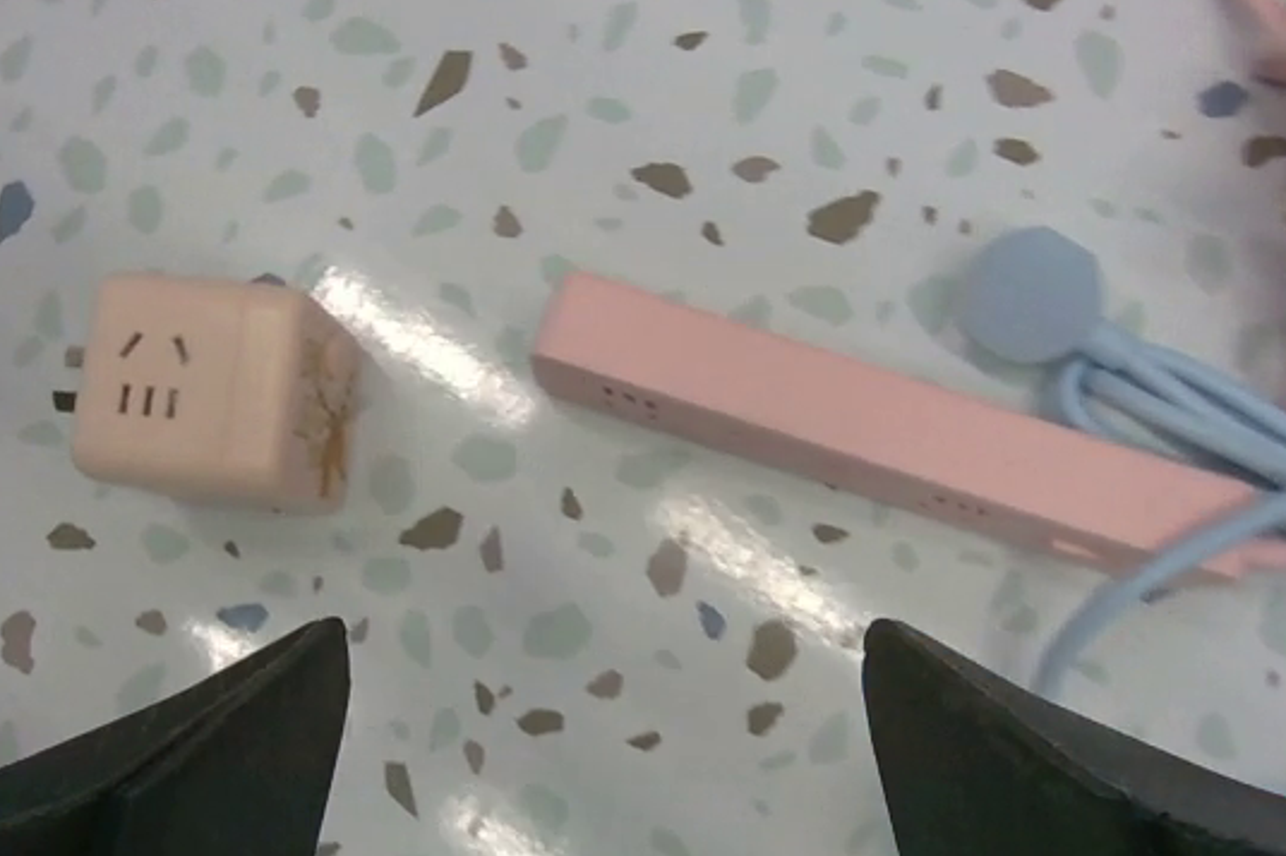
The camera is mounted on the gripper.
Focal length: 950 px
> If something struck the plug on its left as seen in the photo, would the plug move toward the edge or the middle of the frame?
The middle.
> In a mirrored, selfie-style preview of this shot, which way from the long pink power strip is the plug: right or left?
Right.
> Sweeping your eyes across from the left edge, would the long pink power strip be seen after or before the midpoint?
After.
